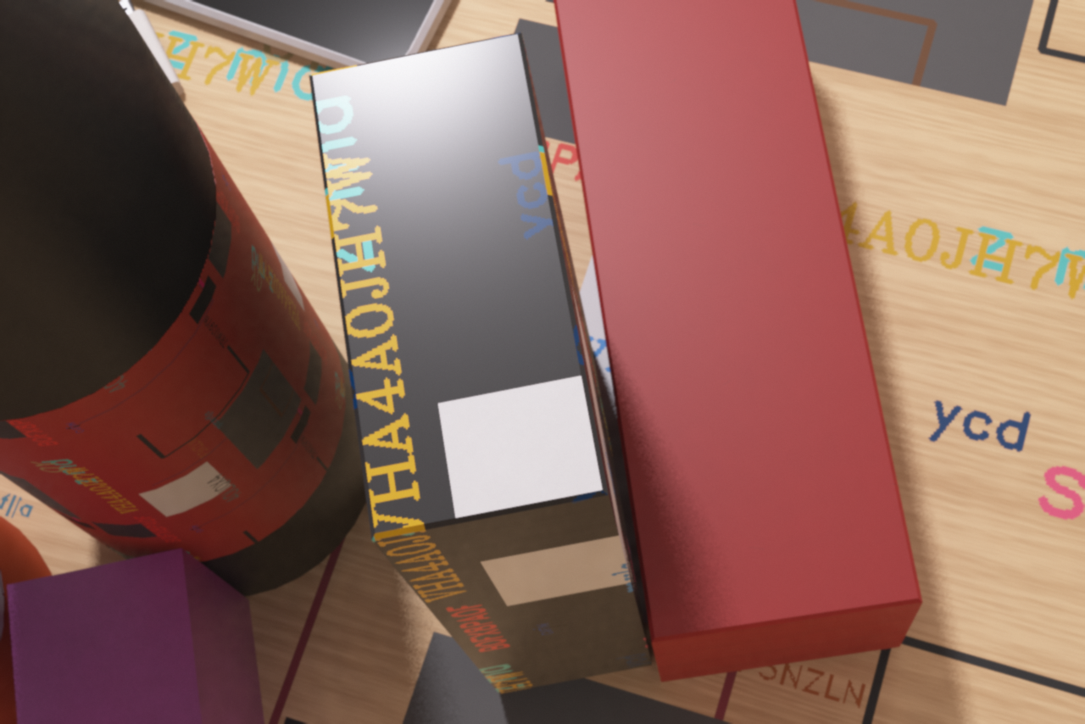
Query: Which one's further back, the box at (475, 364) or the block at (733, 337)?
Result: The block.
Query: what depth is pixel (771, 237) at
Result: 0.398 m.
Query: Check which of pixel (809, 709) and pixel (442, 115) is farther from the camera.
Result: Pixel (809, 709).
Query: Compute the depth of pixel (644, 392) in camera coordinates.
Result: 0.388 m.
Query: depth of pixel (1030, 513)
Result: 0.425 m.
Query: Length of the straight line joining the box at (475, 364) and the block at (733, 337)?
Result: 0.123 m.
